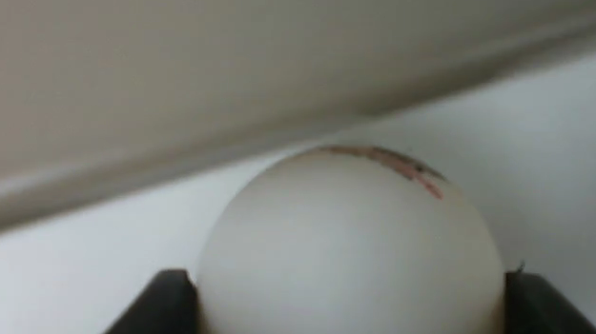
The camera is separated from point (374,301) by 3.8 inches.
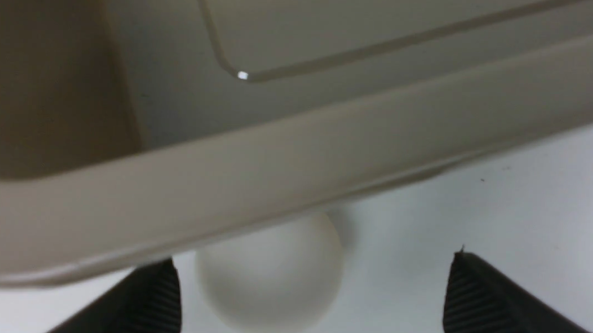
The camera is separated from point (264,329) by 6.0 inches.
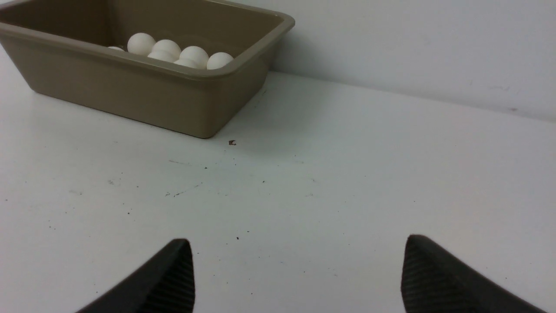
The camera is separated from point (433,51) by 20.9 inches.
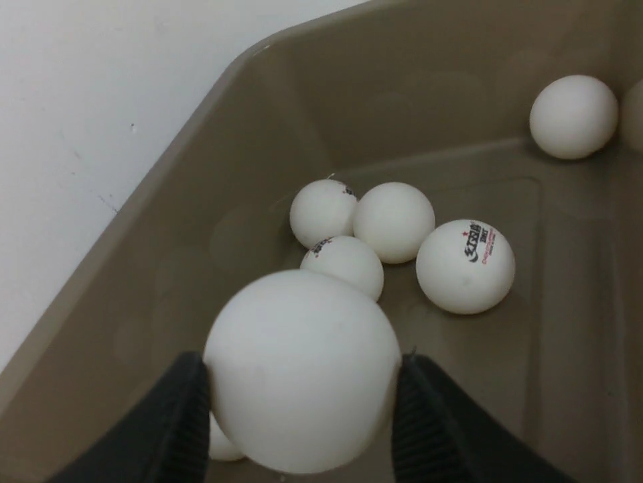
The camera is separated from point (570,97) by 11.8 inches.
